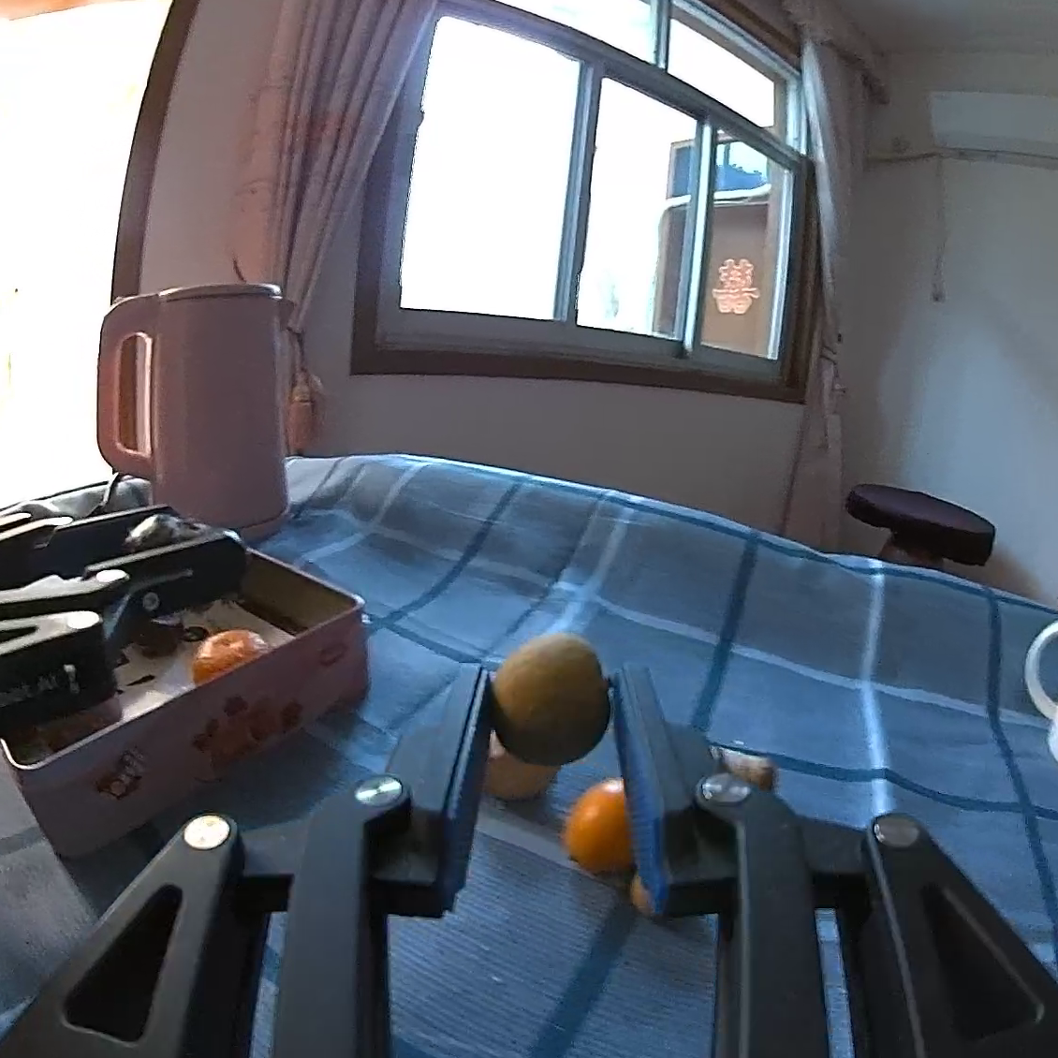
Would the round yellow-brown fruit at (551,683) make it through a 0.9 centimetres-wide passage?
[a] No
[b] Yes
a
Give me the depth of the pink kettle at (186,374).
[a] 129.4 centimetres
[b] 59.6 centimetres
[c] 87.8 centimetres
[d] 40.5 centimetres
d
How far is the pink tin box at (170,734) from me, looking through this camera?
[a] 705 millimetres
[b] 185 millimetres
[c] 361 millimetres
b
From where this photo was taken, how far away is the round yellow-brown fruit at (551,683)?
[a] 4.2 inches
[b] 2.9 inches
a
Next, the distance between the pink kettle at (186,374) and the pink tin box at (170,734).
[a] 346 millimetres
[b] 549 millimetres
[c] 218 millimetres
a
